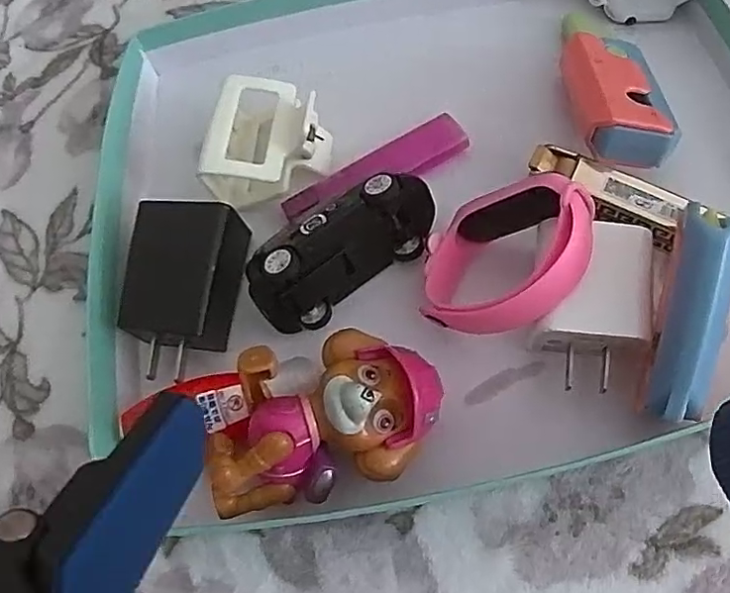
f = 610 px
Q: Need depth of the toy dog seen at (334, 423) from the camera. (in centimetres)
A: 18.0 centimetres
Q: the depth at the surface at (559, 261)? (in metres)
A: 0.180 metres
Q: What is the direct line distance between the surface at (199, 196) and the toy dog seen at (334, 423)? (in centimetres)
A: 13.3 centimetres
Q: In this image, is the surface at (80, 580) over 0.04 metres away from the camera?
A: yes
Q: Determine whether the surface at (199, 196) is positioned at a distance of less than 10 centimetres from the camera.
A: no
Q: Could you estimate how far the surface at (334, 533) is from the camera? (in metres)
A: 0.203 metres
